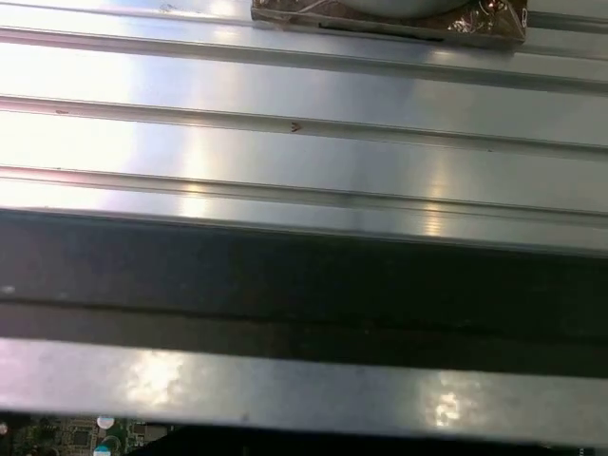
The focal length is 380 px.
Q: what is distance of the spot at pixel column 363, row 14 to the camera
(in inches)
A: roughly 8.4 inches
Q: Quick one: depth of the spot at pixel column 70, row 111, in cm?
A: roughly 21.4 centimeters
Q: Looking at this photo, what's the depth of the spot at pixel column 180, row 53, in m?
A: roughly 0.220 meters
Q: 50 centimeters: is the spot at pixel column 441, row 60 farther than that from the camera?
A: no
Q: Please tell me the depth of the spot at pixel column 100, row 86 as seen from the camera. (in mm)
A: roughly 213 millimeters
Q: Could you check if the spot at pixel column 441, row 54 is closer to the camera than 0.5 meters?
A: yes
